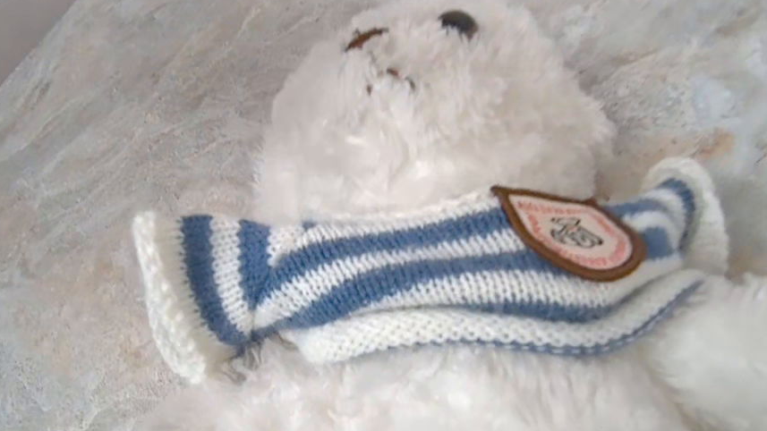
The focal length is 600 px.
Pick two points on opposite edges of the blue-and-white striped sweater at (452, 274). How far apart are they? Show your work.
Real size ≈ 17.2 cm
Opposite edges: (148, 305), (725, 248)
Apparent size = sqrt((725 - 148)^2 + (305 - 248)^2) = 580 px
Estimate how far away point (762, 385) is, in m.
0.140
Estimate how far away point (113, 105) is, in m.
0.453
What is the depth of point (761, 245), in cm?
21.4
